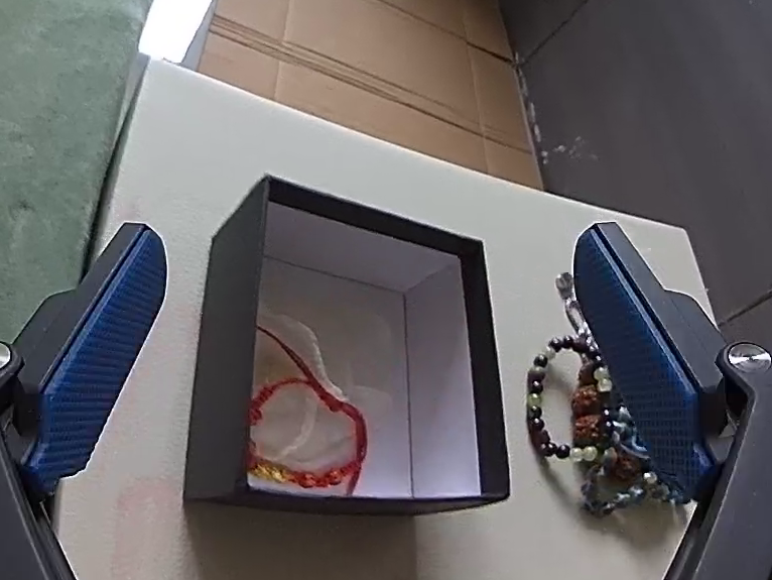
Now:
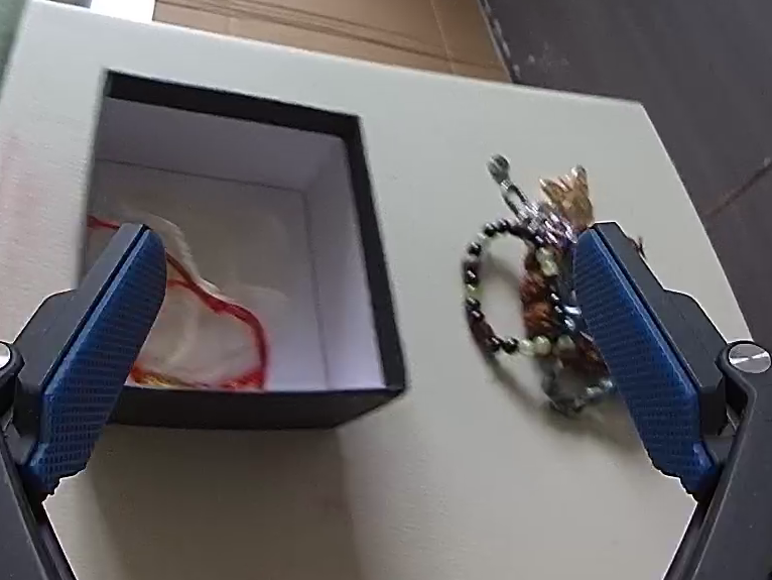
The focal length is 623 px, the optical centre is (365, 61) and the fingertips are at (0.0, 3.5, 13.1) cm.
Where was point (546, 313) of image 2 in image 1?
[596, 425]
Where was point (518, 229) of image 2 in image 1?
[579, 345]
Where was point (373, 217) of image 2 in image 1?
[490, 339]
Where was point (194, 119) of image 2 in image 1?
[335, 227]
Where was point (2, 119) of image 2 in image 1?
[118, 184]
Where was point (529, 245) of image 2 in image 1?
[586, 361]
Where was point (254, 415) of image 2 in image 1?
[346, 508]
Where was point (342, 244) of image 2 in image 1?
[446, 355]
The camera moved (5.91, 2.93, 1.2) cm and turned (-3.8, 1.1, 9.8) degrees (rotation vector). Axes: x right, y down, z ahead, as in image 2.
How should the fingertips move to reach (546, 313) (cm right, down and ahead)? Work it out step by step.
In image 1: (596, 425)
Lens distortion: too large to triangulate
Depth ≈ 27.7 cm
Right of the camera ≈ 8.8 cm
Down from the camera ≈ 12.2 cm
From the fingertips = (right, down, depth) - fingertips = (8.8, 12.2, 27.7) - (0.0, 3.5, 13.1) = (8.8, 8.7, 14.6) cm
If I closed now, would that point be between the fingertips? no
